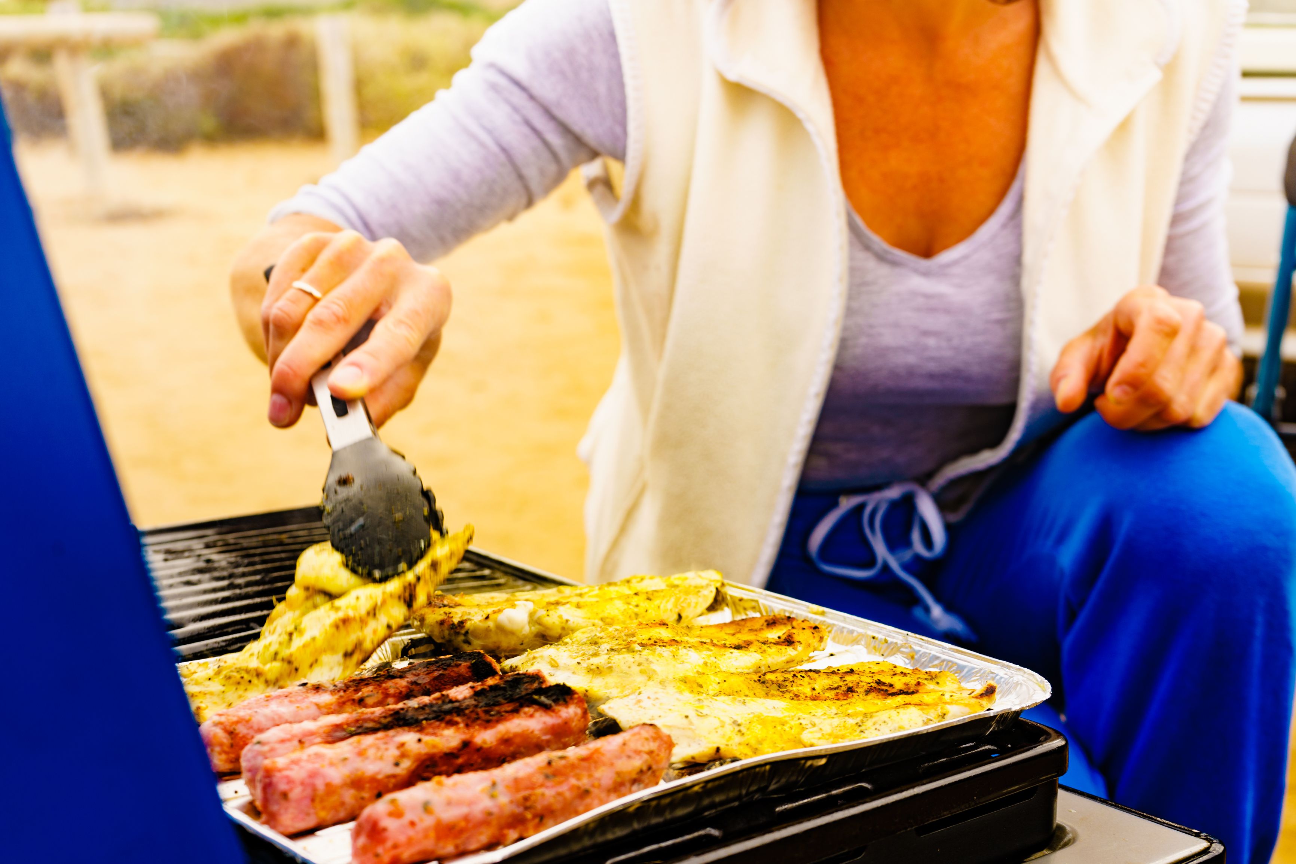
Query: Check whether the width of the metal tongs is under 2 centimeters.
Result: no
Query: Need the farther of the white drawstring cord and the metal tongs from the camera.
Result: white drawstring cord
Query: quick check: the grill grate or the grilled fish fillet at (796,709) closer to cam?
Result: grilled fish fillet
